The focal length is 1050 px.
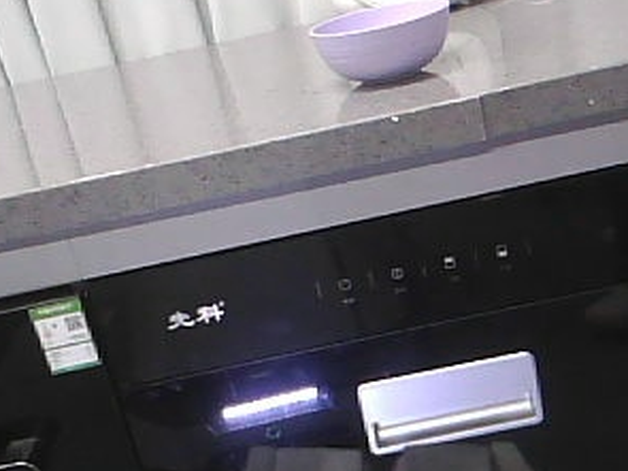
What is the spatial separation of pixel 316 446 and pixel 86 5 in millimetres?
790

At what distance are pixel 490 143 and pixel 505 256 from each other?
0.348 ft

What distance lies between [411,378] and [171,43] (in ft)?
2.402

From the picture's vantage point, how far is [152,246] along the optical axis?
923mm

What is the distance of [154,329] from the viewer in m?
0.949

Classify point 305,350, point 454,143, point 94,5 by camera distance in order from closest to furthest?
point 454,143 → point 305,350 → point 94,5

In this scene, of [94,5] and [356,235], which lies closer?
[356,235]

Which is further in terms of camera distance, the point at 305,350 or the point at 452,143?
the point at 305,350

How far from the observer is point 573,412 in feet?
3.181

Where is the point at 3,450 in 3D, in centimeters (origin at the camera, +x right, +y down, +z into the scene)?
(-28.1, 19.6, 97.8)

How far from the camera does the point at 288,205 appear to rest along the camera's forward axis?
0.908 m

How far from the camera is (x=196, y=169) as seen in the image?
2.909ft

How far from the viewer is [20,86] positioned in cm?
149.1

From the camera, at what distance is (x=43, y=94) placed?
138.7 centimetres

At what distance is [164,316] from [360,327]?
0.572 feet

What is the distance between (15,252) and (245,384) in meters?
0.232

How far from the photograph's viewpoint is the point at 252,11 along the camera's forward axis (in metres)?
1.482

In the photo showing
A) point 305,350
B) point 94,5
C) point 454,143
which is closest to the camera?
point 454,143

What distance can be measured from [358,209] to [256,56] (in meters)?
0.457

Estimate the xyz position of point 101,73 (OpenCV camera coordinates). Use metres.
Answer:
(-0.288, -0.220, 1.458)

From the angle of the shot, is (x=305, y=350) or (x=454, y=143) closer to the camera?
(x=454, y=143)

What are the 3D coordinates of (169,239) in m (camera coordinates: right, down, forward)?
(-0.125, 0.004, 0.920)

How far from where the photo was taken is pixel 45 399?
965 millimetres
